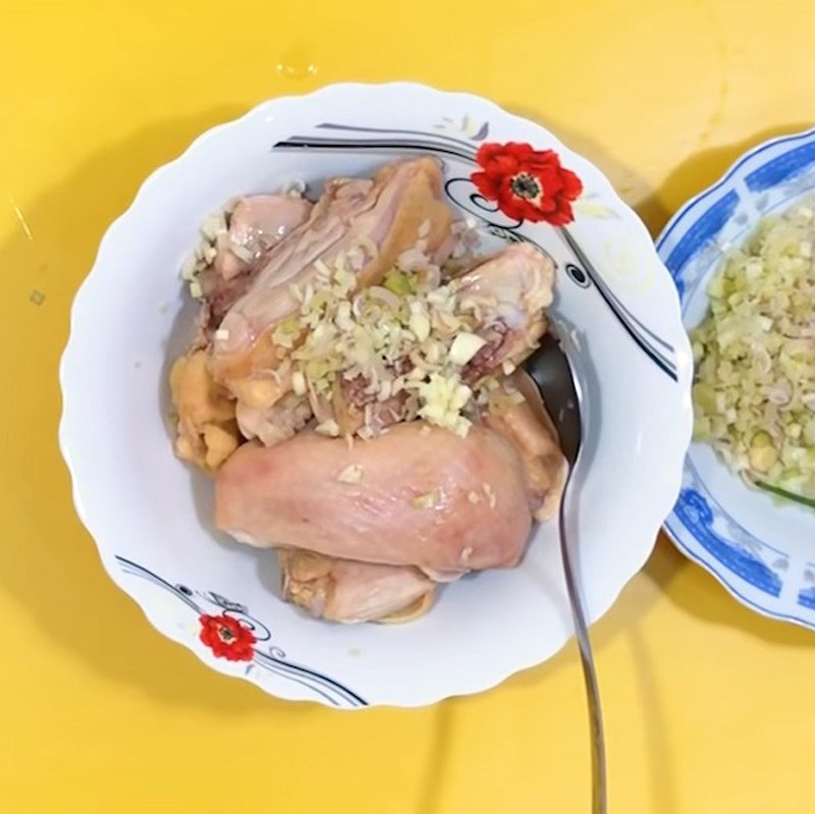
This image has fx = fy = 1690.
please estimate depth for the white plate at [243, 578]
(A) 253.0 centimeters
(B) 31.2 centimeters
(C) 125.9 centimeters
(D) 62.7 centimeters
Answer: D
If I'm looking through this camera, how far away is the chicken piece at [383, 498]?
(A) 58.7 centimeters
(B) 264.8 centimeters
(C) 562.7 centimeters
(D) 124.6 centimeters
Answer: A
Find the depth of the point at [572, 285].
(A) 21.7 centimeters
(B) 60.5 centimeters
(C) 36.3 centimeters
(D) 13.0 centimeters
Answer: B
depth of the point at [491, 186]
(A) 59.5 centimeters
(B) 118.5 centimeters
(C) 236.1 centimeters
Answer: A
